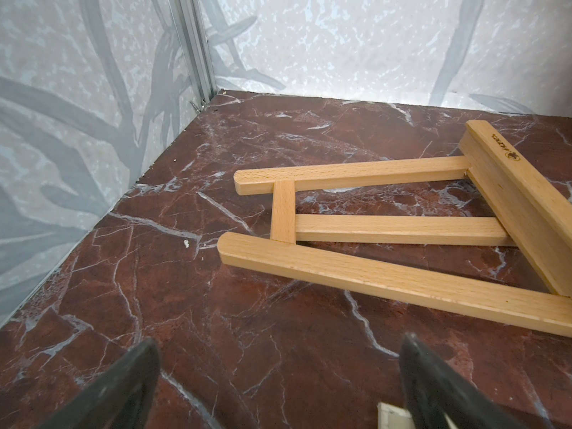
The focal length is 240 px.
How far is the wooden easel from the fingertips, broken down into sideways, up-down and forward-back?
right 181 mm / up 7 mm / forward 72 mm
